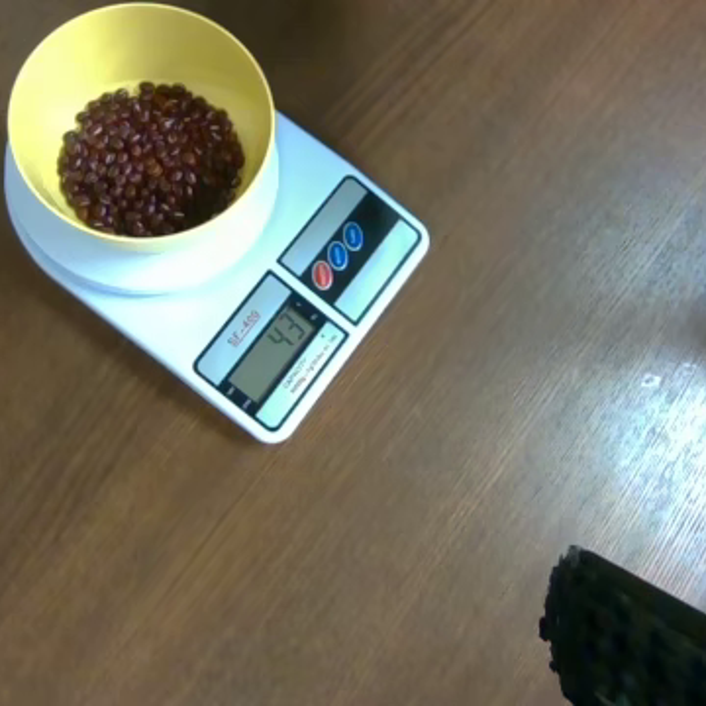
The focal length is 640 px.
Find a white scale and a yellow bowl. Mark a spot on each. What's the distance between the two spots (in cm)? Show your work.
White scale: at (252, 320), depth ≈ 33.6 cm
Yellow bowl: at (126, 46), depth ≈ 31.5 cm
Offset in the image plane ≈ 14.9 cm
Depth offset = 33.6 - 31.5 = 2.1 cm
Straight-line distance = √(offset in the image plane² + depth offset²) = √(14.9² + 2.1²) = 15.0 cm
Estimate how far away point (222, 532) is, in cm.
33.2
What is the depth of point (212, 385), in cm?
32.8
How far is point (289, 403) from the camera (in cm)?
33.3
